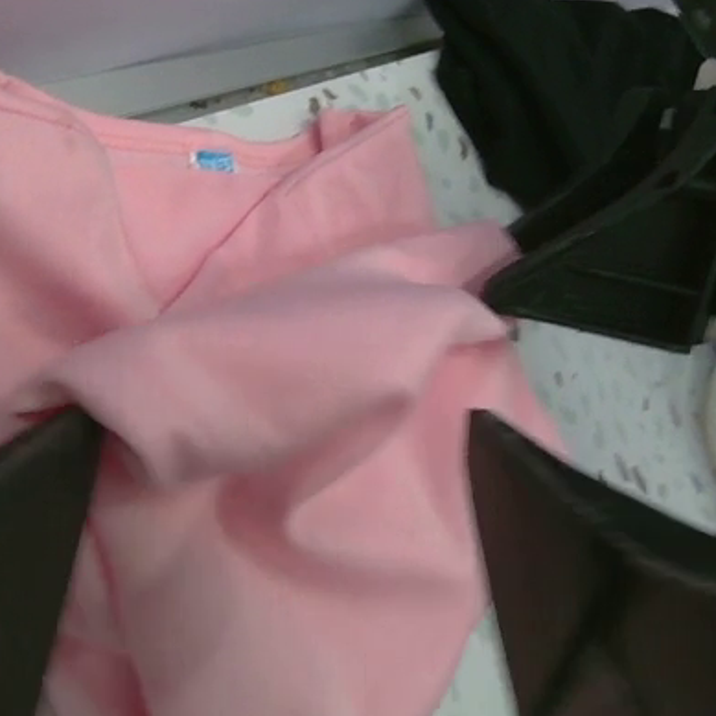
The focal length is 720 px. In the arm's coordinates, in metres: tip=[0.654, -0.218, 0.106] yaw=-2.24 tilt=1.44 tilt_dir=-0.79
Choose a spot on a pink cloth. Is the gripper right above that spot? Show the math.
Pink cloth: at (277, 337)
Where the gripper would land: (210, 453)
Gap right in the image ~ 0.015 m
Gap up in the image ~ 0.034 m
Image right, in the arm's axes = (cos(yaw), sin(yaw)) = (cos(-2.24), sin(-2.24)) = (-0.620, -0.784)
Image up, in the arm's axes = (-sin(yaw), cos(yaw)) = (0.784, -0.620)
Move = gap right * image right + gap up * image up = 0.015 * (-0.620, -0.784) + 0.034 * (0.784, -0.620) = (0.017, -0.033) m
New position = tip + move = (0.654, -0.218) + (0.017, -0.033) = (0.671, -0.251) m
Distance to move = sqrt(0.017**2 + (-0.033)**2) = 0.037 m
Lined up (within 0.02 m)? 0.037 >= 0.02, so no
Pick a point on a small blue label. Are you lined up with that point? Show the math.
Small blue label: at (207, 159)
Where the gripper would land: (210, 453)
Gap right in the image ~ 0.025 m
Gap up in the image ~ 0.146 m
Image right, in the arm's axes = (cos(yaw), sin(yaw)) = (cos(-2.24), sin(-2.24)) = (-0.620, -0.784)
Image up, in the arm's axes = (-sin(yaw), cos(yaw)) = (0.784, -0.620)
Move = gap right * image right + gap up * image up = 0.025 * (-0.620, -0.784) + 0.146 * (0.784, -0.620) = (0.099, -0.110) m
New position = tip + move = (0.654, -0.218) + (0.099, -0.110) = (0.753, -0.328) m
Distance to move = sqrt(0.099**2 + (-0.110)**2) = 0.148 m
Lined up (within 0.02 m)? 0.148 >= 0.02, so no
